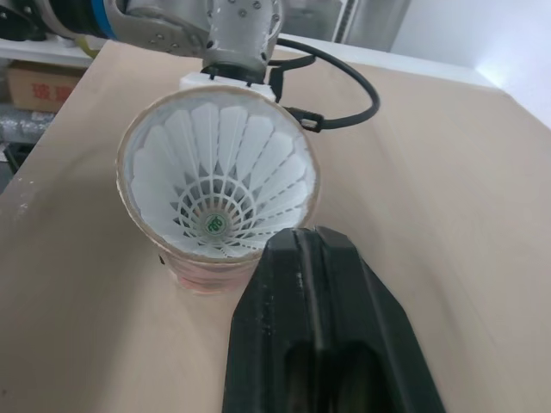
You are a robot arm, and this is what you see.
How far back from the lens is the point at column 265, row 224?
15.3 centimetres
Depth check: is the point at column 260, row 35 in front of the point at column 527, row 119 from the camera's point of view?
yes
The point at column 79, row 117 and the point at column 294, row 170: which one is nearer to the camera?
the point at column 294, row 170
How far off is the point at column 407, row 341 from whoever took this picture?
5.9 centimetres
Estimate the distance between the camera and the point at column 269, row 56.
23.5 centimetres
